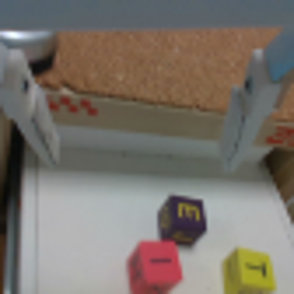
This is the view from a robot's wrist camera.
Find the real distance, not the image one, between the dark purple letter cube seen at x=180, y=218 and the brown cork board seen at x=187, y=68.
Around 14.5 cm, point to point.
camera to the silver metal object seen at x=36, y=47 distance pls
Looks like 26.3 cm.
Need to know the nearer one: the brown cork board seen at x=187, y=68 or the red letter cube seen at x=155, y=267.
Going with the red letter cube.
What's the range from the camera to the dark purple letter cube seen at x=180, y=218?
I'd estimate 34.2 cm.
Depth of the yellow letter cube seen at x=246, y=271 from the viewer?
It's about 33.2 cm away.
